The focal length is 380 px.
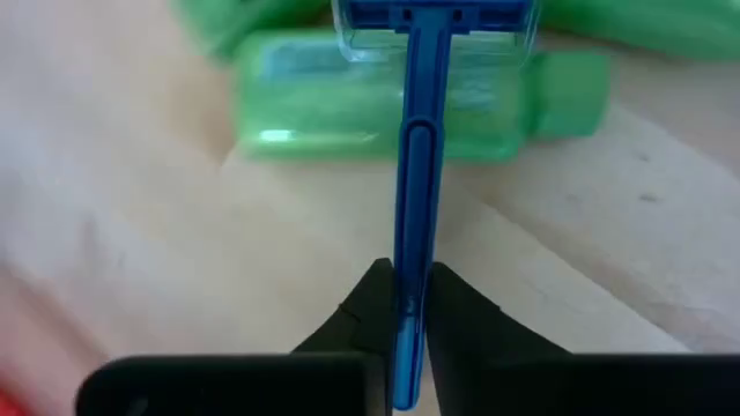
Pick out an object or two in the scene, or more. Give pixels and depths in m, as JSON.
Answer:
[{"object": "blue razor", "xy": [415, 173], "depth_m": 0.085}]

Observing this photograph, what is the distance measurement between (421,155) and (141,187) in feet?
0.380

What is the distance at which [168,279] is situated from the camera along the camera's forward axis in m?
0.139

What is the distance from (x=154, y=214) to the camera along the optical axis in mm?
141

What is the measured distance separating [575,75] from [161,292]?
0.513 ft

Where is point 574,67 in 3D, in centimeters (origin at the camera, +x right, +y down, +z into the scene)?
(5.6, -4.0, 10.3)

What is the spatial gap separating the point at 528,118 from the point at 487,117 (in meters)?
0.014

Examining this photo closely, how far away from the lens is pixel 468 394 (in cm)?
6.5

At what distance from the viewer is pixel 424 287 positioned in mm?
93

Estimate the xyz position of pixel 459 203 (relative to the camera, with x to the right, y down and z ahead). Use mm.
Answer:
(29, -3, 127)

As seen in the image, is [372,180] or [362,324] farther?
[372,180]

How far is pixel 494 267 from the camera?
4.82 inches

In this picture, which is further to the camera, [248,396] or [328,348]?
[328,348]

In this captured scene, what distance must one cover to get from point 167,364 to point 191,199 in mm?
114

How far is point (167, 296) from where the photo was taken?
5.48 inches

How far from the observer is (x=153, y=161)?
141mm

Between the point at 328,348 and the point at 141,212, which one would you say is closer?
the point at 328,348

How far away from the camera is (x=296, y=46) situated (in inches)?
3.96
